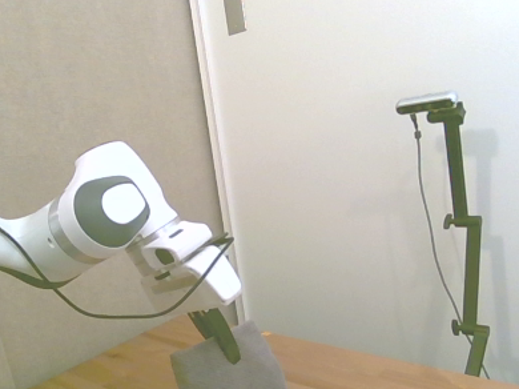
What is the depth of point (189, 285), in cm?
70.9
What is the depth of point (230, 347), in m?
0.76
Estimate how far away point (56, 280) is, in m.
0.67
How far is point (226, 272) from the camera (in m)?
0.67
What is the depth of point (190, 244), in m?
0.66
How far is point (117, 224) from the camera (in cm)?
60.8
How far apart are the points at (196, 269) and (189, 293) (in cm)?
7.2
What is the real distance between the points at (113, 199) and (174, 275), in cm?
14.9
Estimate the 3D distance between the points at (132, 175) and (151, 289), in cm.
19.5
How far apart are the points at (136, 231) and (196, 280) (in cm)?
10.5
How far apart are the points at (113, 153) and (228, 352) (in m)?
0.32
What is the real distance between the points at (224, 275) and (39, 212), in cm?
23.8
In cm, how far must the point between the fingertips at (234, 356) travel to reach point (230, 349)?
1.9
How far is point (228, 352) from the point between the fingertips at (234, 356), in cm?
2.1
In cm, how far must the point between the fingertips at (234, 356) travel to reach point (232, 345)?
2.1
